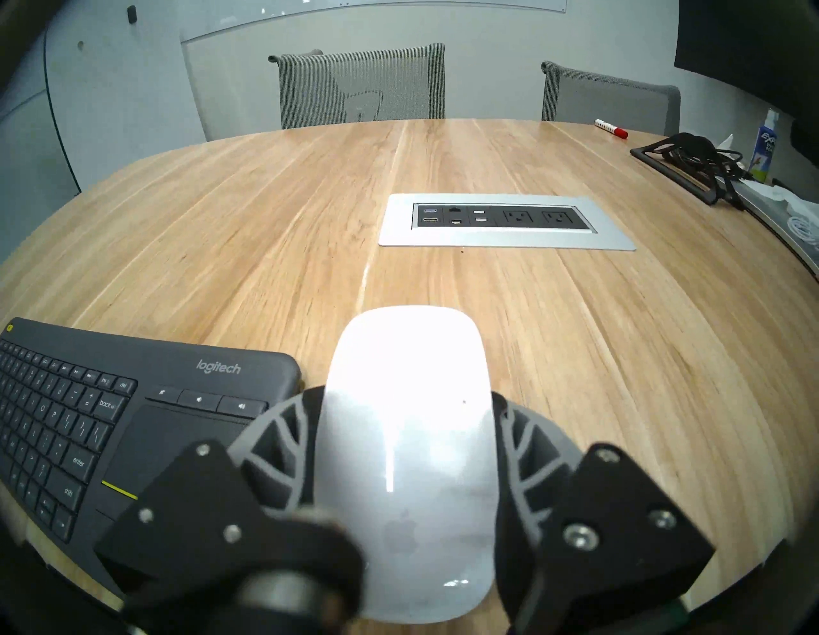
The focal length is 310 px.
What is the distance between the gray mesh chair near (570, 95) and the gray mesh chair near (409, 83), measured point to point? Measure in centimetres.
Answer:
Approx. 43.8 centimetres
